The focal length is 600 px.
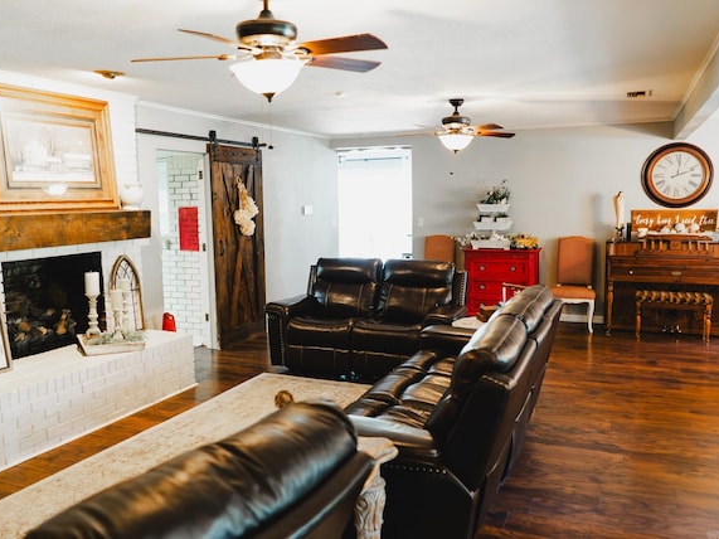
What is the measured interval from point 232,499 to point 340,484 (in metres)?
0.32

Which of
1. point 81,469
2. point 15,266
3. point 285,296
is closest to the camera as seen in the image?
point 81,469

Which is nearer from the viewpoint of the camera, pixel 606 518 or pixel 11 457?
pixel 606 518

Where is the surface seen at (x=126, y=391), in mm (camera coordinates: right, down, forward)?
(-1696, 885, 4312)

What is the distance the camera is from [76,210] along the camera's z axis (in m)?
4.50

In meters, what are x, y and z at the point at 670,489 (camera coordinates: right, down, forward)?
(1.61, 1.14, 3.14)

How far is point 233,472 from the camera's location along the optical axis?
1104 mm

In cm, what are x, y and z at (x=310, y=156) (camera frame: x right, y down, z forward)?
(-66, -151, 800)

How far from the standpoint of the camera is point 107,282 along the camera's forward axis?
488 centimetres

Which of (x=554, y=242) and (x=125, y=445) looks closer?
(x=125, y=445)

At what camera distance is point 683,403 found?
4415 mm

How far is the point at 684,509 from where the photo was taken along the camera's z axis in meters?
2.94

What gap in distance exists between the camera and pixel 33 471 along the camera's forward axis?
3.44m

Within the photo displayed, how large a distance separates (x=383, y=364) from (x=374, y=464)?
11.1 ft

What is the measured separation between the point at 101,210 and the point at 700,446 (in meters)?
4.50

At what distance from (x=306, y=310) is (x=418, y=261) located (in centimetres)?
110

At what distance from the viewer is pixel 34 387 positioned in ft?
12.1

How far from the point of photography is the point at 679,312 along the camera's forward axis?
6.69 metres

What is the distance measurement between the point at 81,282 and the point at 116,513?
14.0 feet

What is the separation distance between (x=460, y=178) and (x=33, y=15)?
5.92 meters

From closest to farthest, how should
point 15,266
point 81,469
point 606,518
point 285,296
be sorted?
point 606,518
point 81,469
point 15,266
point 285,296

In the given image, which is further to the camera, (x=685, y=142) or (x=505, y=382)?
(x=685, y=142)

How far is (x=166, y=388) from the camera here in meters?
4.67
